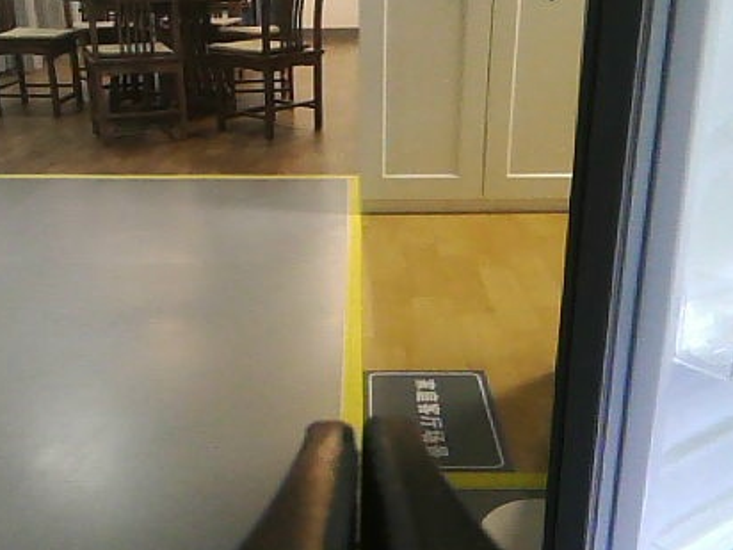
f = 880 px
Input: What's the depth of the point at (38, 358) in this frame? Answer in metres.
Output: 2.332 m.
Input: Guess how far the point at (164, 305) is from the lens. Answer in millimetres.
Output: 2662 mm.
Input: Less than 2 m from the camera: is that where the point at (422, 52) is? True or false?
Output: False.
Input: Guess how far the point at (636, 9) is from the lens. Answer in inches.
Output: 26.4 in.
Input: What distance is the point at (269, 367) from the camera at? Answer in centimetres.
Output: 226.1 cm.
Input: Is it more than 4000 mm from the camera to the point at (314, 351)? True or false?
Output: False.
